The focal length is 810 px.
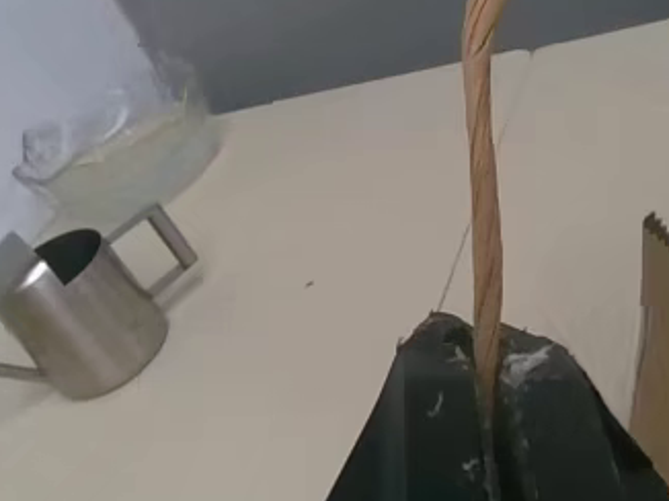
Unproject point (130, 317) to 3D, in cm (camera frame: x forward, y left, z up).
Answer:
(46.5, 11.4, -3.8)

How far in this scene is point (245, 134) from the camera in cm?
70.7

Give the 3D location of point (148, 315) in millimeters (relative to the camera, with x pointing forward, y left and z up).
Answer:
(479, 107, -38)

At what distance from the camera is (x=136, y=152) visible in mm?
620

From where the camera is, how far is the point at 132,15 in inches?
32.32

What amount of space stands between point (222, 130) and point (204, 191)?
0.111 metres

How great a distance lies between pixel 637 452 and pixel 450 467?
0.016 m

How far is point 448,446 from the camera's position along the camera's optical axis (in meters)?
0.066

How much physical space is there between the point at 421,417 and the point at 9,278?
40.9 cm

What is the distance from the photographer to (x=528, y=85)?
1.823 feet

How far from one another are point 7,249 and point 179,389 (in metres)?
0.119

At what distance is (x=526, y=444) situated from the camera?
6.5 cm

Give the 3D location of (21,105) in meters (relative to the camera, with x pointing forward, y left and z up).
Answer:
(0.711, 0.265, 0.122)

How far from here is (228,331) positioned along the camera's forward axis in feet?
1.537

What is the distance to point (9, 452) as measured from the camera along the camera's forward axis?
46.7cm

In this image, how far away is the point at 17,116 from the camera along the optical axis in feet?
2.316
